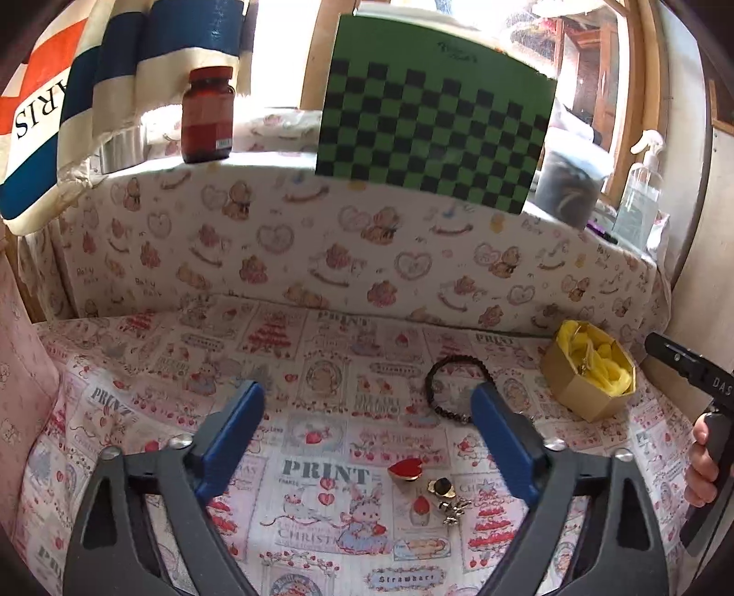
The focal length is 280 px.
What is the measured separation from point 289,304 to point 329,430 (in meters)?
0.152

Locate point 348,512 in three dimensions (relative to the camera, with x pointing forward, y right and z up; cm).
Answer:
(12.8, -1.0, -11.7)

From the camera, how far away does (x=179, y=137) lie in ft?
0.847

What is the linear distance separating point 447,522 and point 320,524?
77 mm

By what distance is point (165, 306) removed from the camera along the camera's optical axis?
0.284 metres

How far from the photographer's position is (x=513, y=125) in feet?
0.522

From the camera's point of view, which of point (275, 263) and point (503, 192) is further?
point (275, 263)

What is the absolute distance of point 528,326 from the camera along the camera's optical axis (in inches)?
12.33

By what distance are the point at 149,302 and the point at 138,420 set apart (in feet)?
0.645

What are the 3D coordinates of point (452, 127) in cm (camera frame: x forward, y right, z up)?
(16.6, 6.2, 12.8)

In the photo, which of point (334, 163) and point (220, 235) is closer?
point (334, 163)

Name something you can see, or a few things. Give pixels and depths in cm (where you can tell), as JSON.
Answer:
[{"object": "black bracelet", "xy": [452, 385]}, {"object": "gold-and-black charm", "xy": [443, 488], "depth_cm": 14.8}, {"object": "printed cloth", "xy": [321, 349], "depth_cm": 24.3}]

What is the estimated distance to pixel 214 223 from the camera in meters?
0.232

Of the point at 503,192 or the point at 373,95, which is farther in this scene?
the point at 503,192

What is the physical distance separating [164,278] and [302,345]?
7.38 inches

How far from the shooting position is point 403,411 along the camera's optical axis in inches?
7.95

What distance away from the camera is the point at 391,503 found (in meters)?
0.139

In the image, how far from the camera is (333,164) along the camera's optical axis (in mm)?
186
